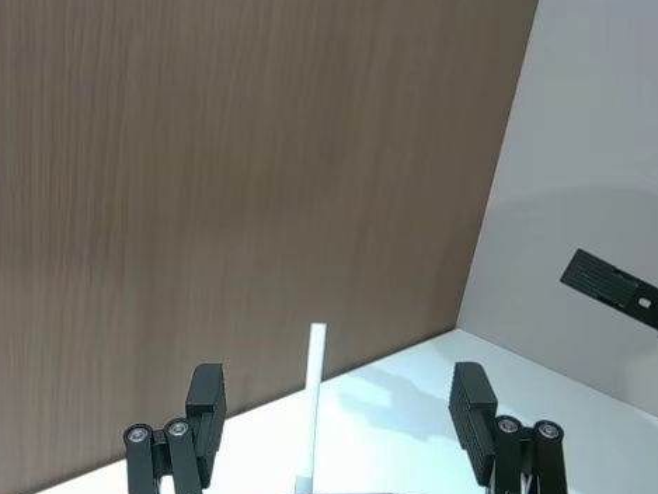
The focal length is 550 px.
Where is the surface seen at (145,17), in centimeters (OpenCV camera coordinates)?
(-11.4, -14.3, 34.5)

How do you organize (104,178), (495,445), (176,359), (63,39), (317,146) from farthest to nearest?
(317,146), (176,359), (104,178), (63,39), (495,445)

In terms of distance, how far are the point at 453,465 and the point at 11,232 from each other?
16.56 inches

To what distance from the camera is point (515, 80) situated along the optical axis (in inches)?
28.64

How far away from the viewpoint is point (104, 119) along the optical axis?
0.346m

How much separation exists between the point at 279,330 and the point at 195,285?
0.125 metres

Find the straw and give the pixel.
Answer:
[313, 407]

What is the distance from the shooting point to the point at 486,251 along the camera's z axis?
2.623 ft

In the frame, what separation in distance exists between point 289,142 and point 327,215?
0.094 m

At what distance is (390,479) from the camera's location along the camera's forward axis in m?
0.478

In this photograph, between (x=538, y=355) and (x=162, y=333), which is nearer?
(x=162, y=333)

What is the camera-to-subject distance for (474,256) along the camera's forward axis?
0.812 meters

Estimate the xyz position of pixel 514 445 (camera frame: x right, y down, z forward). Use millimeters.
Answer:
(45, 49, 134)

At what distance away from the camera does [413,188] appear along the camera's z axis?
635mm

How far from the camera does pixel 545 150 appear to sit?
72.3cm

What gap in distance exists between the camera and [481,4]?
2.011ft

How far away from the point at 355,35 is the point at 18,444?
1.362 feet

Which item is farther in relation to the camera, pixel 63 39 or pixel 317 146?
pixel 317 146
